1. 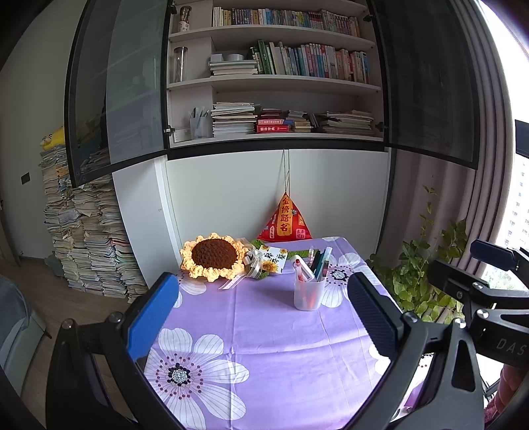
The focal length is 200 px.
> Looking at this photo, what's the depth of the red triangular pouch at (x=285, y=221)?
Roughly 77.7 centimetres.
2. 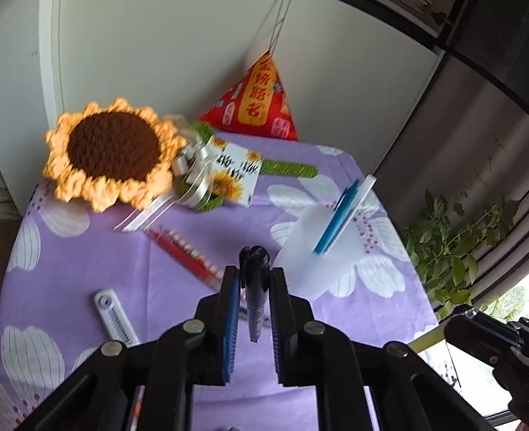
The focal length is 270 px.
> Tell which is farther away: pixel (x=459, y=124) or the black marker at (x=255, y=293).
Pixel (x=459, y=124) is the farther one.
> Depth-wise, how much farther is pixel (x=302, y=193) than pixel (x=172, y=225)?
Around 11.0 centimetres, I think.
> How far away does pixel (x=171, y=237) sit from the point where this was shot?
Roughly 30.5 centimetres.
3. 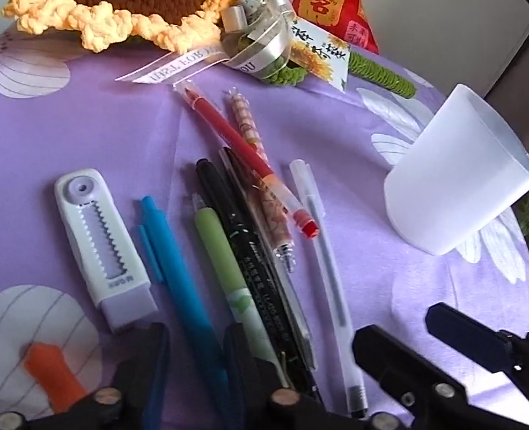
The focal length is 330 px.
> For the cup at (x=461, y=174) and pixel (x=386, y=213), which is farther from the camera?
Pixel (x=386, y=213) is further.
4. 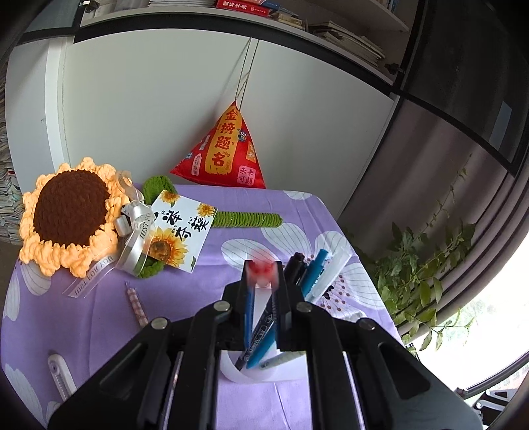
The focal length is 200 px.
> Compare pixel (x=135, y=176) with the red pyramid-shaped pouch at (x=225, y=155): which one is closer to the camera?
The red pyramid-shaped pouch at (x=225, y=155) is closer.
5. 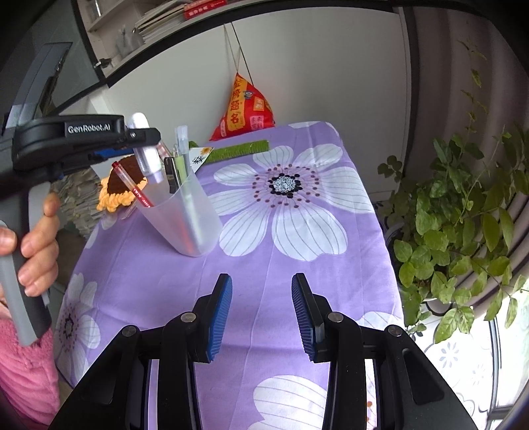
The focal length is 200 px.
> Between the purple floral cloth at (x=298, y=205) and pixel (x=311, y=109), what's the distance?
47.5 centimetres or so.
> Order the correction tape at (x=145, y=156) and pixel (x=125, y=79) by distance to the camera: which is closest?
The correction tape at (x=145, y=156), it seems.
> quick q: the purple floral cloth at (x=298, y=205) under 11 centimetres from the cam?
nope
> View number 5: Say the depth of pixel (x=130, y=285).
Around 24.3 centimetres.
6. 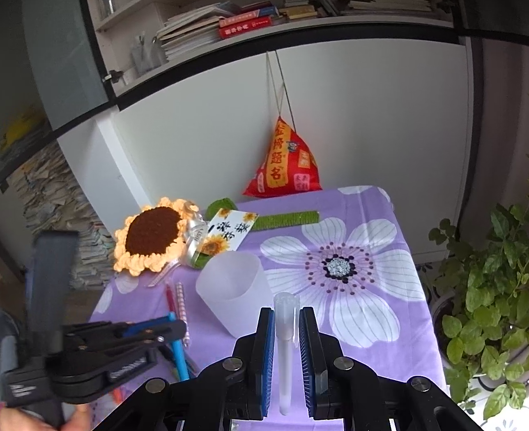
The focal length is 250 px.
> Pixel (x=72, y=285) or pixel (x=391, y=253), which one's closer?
Pixel (x=391, y=253) is closer to the camera.
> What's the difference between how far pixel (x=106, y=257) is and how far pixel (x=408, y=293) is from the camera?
The gap is 84.5 centimetres.
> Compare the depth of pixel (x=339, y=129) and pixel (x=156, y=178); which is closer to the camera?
The closer one is pixel (x=339, y=129).
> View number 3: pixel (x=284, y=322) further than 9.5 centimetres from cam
yep
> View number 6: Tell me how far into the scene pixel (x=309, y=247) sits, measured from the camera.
Maybe 39.3 centimetres.
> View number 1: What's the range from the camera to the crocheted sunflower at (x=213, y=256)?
Around 53.8 centimetres.
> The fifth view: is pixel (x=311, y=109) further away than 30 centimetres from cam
yep
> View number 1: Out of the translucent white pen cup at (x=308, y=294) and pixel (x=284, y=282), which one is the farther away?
My answer is pixel (x=284, y=282).
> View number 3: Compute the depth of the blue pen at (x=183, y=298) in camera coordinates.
12.6 centimetres or so.
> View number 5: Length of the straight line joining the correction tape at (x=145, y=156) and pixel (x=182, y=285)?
Close to 15.2 centimetres.
